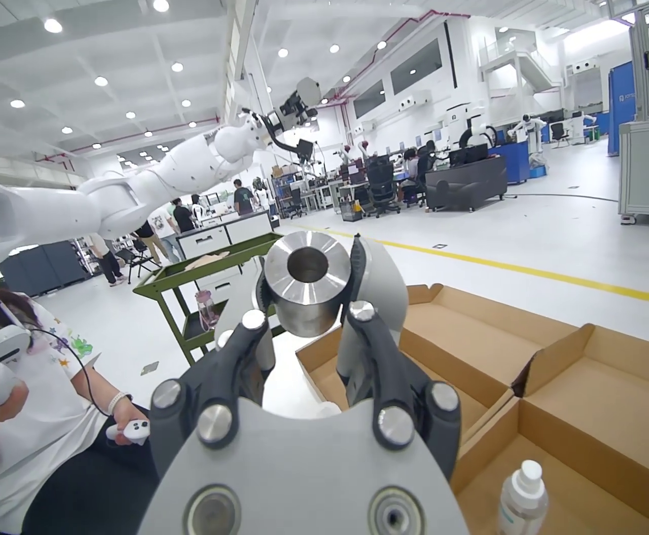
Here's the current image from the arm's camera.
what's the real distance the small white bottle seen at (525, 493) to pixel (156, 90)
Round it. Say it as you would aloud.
six hundred ninety-six centimetres
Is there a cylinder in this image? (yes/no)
yes
